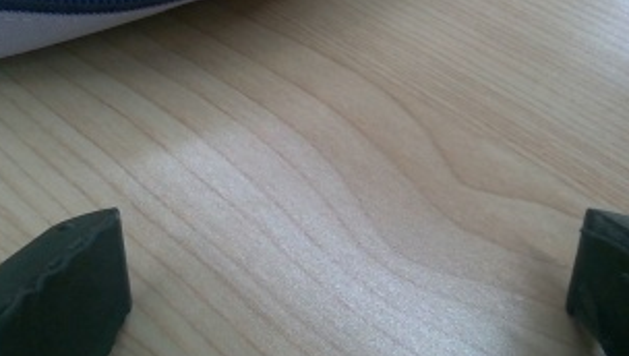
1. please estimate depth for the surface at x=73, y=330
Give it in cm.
6.4 cm
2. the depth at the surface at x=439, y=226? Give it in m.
0.104 m
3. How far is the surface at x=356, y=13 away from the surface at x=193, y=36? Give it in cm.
4.9 cm
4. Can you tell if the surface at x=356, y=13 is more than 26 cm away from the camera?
No
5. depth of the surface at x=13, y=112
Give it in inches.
4.7 in
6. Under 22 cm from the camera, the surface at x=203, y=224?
Yes
